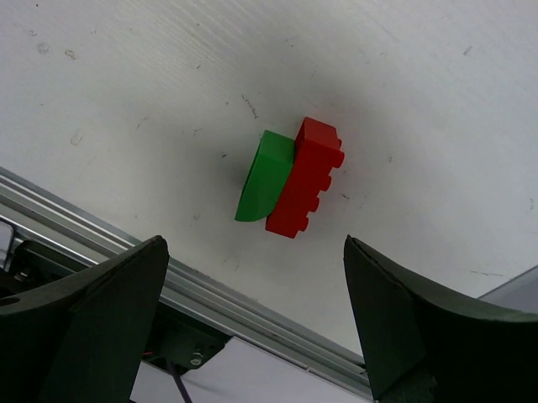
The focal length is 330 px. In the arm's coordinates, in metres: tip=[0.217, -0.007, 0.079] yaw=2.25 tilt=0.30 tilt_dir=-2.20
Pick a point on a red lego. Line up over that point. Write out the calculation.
Red lego: pixel (307, 180)
Going straight down, the gripper lands at: (264, 194)
Gap right in the image: about 0.023 m
Gap up in the image: about 0.011 m
Image right, in the arm's axes = (cos(yaw), sin(yaw)) = (cos(2.25), sin(2.25)) = (-0.628, 0.778)
Image up, in the arm's axes = (-sin(yaw), cos(yaw)) = (-0.778, -0.628)
Move = gap right * image right + gap up * image up = 0.023 * (-0.628, 0.778) + 0.011 * (-0.778, -0.628) = (-0.023, 0.011) m
Goal = tip + move = (0.217, -0.007) + (-0.023, 0.011) = (0.194, 0.004) m
Length of the move = sqrt((-0.023)^2 + 0.011^2) = 0.025 m
Lined up before moving (within 0.02 m)? 0.025 >= 0.02, so no
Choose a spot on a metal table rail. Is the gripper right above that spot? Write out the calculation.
Metal table rail: pixel (210, 302)
Going straight down, the gripper lands at: (264, 194)
Gap right in the image: about -0.054 m
Gap up in the image: about -0.144 m
Image right, in the arm's axes = (cos(yaw), sin(yaw)) = (cos(2.25), sin(2.25)) = (-0.628, 0.778)
Image up, in the arm's axes = (-sin(yaw), cos(yaw)) = (-0.778, -0.628)
Move = gap right * image right + gap up * image up = -0.054 * (-0.628, 0.778) + (-0.144) * (-0.778, -0.628) = (0.146, 0.048) m
Goal = tip + move = (0.217, -0.007) + (0.146, 0.048) = (0.363, 0.041) m
Length of the move = sqrt(0.146^2 + 0.048^2) = 0.154 m
Lined up (within 0.02 m)? 0.154 >= 0.02, so no
